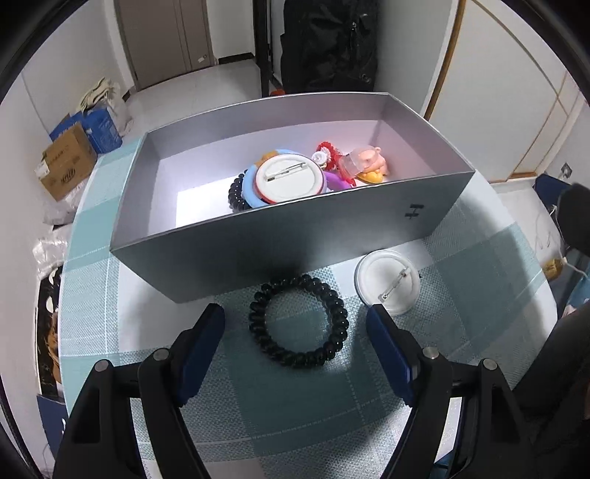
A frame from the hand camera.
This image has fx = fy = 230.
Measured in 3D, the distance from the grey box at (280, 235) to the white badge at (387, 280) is 7.5 centimeters.
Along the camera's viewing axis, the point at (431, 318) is 11.6 centimeters out.
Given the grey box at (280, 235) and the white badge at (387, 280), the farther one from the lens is the white badge.
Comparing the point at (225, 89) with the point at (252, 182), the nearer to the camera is the point at (252, 182).
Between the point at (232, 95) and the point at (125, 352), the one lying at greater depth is the point at (232, 95).
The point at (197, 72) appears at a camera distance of 152.0 centimeters.
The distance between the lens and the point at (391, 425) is 8.6 centimeters.
